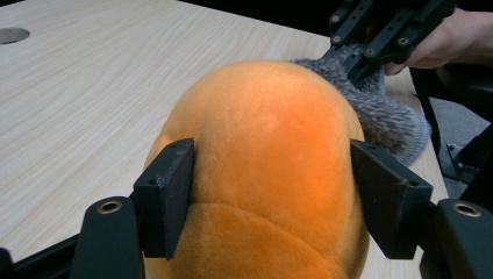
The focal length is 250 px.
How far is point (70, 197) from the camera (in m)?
0.176
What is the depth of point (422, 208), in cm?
6.7
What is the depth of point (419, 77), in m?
0.351
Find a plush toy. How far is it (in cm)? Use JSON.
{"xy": [268, 140], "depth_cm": 8.2}
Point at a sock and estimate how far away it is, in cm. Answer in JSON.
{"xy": [387, 116], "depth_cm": 15.7}
